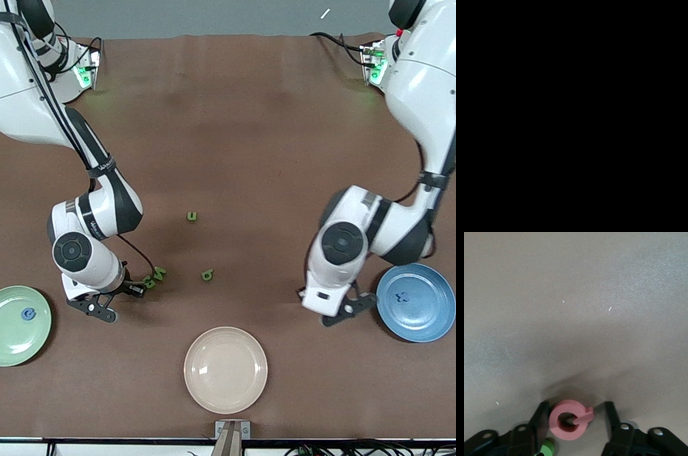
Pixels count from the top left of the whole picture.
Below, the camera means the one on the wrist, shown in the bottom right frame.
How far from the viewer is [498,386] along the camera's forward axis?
0.521ft

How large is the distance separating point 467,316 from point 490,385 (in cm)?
6.1

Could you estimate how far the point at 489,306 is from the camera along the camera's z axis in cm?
15.0

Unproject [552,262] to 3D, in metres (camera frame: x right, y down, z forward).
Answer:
(-0.018, -0.063, 0.141)

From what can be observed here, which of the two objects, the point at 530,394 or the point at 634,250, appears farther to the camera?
the point at 530,394

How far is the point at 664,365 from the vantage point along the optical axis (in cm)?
14.2

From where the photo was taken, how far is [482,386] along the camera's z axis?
0.16 metres

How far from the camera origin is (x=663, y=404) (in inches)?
5.77

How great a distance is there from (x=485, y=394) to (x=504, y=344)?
1.89 inches

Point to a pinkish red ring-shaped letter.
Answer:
[570, 419]

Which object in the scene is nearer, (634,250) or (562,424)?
(634,250)

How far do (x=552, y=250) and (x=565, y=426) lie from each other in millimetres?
145

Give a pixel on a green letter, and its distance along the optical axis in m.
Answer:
(546,449), 0.154 m

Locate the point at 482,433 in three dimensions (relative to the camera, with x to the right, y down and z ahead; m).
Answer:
(-0.055, 0.053, 0.109)

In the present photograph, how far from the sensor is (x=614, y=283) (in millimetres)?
138

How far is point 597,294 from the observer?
0.461 ft

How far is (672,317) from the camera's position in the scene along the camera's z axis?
0.449 feet

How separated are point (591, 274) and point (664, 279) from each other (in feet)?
0.18
